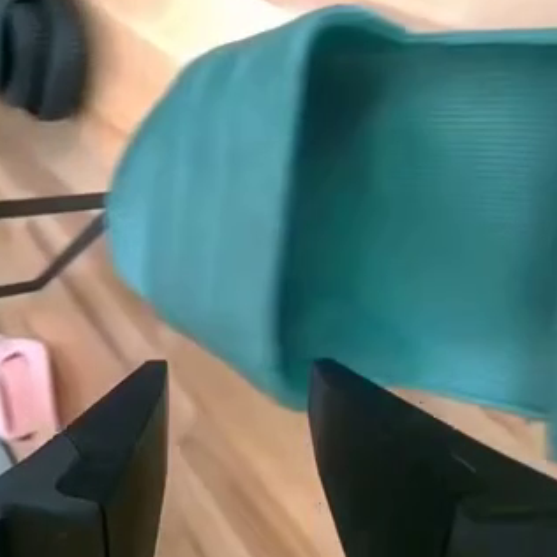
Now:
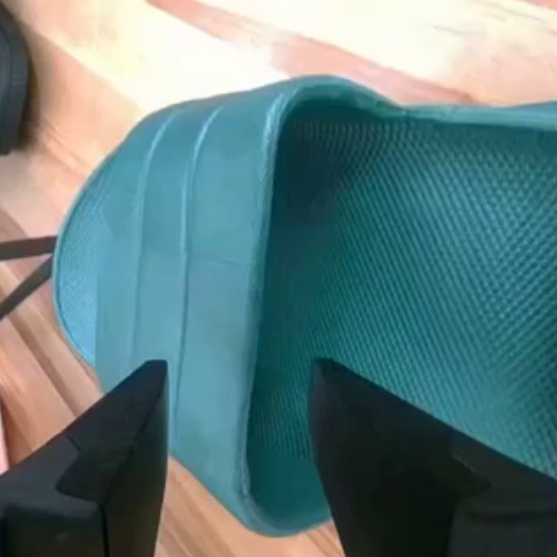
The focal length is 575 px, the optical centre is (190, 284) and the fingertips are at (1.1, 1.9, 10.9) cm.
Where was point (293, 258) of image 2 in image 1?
[318, 180]
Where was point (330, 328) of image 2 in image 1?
[351, 243]
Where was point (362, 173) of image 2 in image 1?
[380, 97]
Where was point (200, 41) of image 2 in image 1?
[239, 0]
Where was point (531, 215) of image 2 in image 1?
[526, 123]
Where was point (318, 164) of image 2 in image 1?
[341, 92]
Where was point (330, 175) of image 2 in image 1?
[352, 101]
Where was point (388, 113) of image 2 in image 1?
[402, 39]
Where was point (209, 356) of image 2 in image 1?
[242, 273]
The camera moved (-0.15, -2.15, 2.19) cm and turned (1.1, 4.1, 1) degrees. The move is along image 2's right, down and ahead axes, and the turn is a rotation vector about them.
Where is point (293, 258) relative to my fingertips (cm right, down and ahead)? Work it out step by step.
In image 1: (318, 180)
Lens distortion: small
With the camera's turn undone = (318, 180) rotated by (-1.1, -4.1, -1) degrees = (273, 191)
Disparity in y = 191 - 258 = -67 px
Pixels from centre = 191 - 284 = -93 px
Depth = (focal length * move down - pixels from centre * move ahead) / disparity = (575 * (-2.15) - (-93) * 2.19) / (-67) = (-1236.25 - (-203.67)) / (-67) = -1032.58 / (-67) = 15.4 cm
Right of the camera = (x - centre x) * depth / focal length = (293 - 190) * 15.4 / 575 = 2.8 cm
Down from the camera = (y - centre y) * depth / focal length = (258 - 284) * 15.4 / 575 = -0.7 cm
Offset = (right, down, depth) - fingertips = (2.8, -0.7, 15.4) - (1.1, 1.9, 10.9) = (1.7, -2.6, 4.5) cm
If I closed now, would that point be between the fingertips? no
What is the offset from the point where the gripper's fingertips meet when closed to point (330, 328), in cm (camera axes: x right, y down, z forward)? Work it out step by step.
In image 1: (351, 243)
Lens distortion: small
With the camera's turn undone = (351, 243) rotated by (-1.1, -4.1, -1) degrees = (307, 252)
Disparity in y = 252 - 328 = -76 px
Pixels from centre = 252 - 284 = -32 px
Depth = (focal length * move down - pixels from centre * move ahead) / disparity = (575 * (-2.15) - (-32) * 2.19) / (-76) = (-1236.25 - (-70.08)) / (-76) = -1166.17 / (-76) = 15.3 cm
Right of the camera = (x - centre x) * depth / focal length = (330 - 190) * 15.3 / 575 = 3.7 cm
Down from the camera = (y - centre y) * depth / focal length = (328 - 284) * 15.3 / 575 = 1.2 cm
Offset = (right, down, depth) - fingertips = (3.7, 1.2, 15.3) - (1.1, 1.9, 10.9) = (2.6, -0.7, 4.4) cm
If I closed now, would that point be between the fingertips? no
